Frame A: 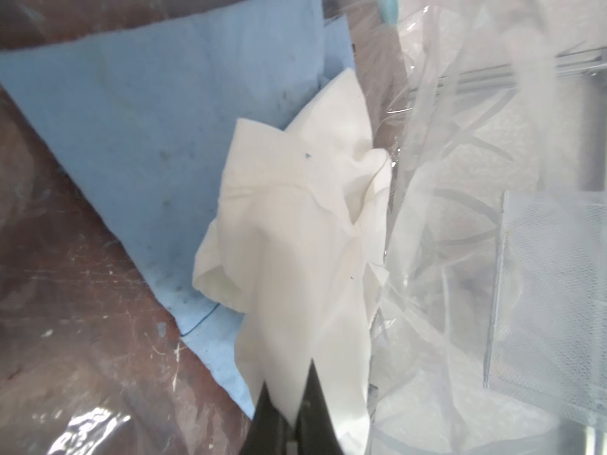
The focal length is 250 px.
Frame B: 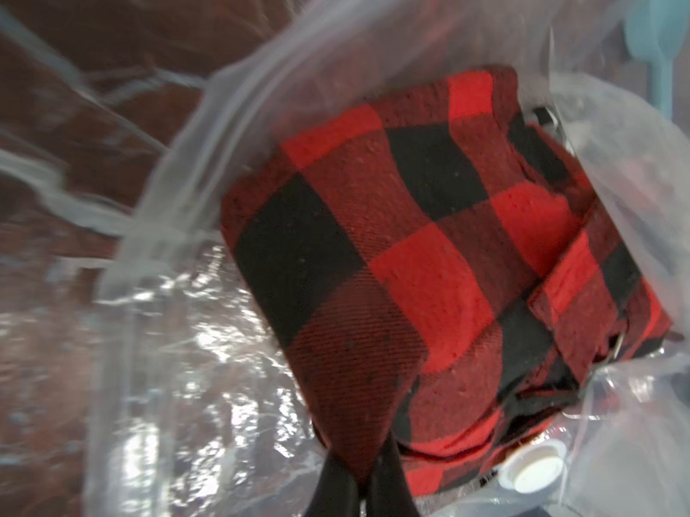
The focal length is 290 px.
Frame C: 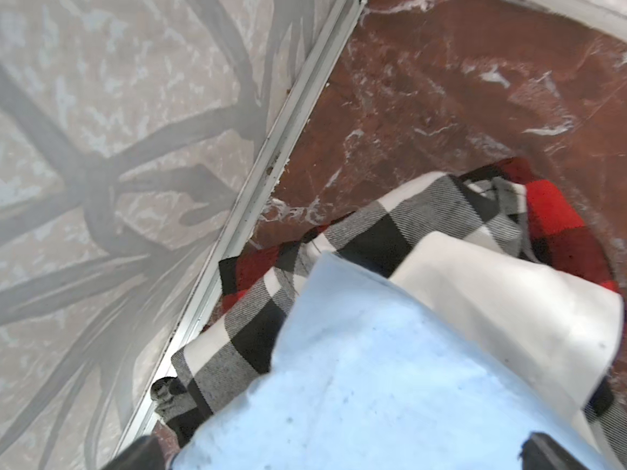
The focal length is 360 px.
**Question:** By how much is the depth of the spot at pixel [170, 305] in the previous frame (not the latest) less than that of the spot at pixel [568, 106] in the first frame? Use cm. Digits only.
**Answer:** 43.4

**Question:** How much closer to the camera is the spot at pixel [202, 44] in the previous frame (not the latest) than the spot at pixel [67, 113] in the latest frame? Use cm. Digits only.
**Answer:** 10.1

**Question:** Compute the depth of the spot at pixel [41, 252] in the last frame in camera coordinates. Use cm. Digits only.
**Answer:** 23.7

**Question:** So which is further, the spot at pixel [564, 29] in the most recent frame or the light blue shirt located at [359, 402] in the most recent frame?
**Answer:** spot at pixel [564, 29] in the most recent frame

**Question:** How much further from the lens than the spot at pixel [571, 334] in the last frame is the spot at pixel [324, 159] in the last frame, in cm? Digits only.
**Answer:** 16.6

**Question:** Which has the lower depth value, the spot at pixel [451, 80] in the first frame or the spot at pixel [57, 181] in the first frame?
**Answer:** spot at pixel [57, 181] in the first frame

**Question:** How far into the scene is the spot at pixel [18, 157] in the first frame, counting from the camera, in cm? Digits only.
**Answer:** 8.6

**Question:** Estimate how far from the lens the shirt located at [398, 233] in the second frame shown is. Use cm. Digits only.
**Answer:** 11.1

